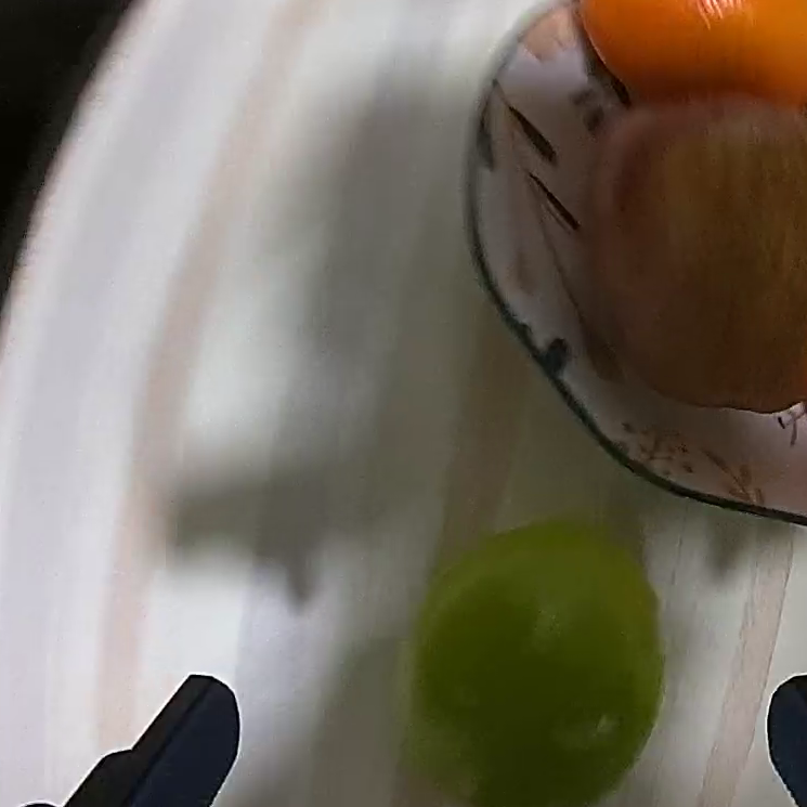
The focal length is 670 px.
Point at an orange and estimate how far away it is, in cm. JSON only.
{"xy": [690, 4], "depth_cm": 10.4}
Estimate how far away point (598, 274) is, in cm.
12.1
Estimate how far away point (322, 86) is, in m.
0.16
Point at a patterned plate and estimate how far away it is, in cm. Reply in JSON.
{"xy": [546, 107], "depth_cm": 14.8}
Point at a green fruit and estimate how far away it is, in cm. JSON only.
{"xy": [534, 654], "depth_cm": 11.4}
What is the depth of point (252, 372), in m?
0.16
